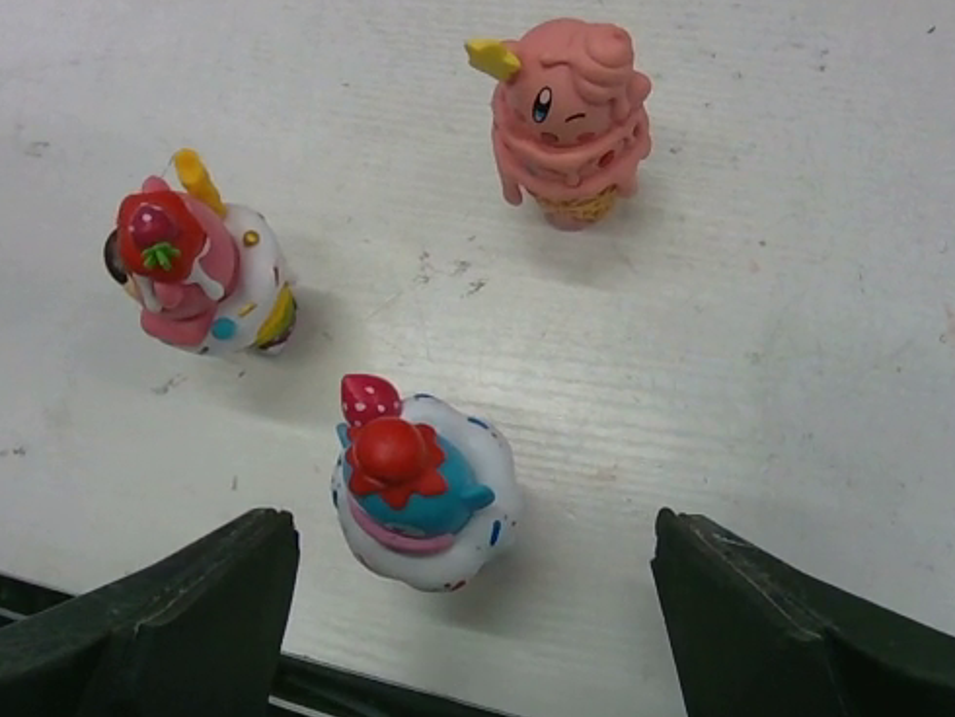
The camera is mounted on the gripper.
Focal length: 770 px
Asked which side of the red-topped white cake at pixel <201, 279> the blue-and-white cupcake at pixel <421, 484> is on, which answer would be a lie, left or right? Answer in JSON.
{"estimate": "left"}

If the red-topped white cake at pixel <201, 279> were shoved sideways into the blue-and-white cupcake at pixel <421, 484>, which side of the red-topped white cake at pixel <201, 279> would take the hit, right or left, as the camera sees it? Answer in JSON.
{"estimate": "right"}

Ranking the objects by how close they appear to the image's bottom edge, closest first, does the red-topped white cake at pixel <201, 279> rank above the blue-and-white cupcake at pixel <421, 484>? Answer in JSON.
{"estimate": "no"}

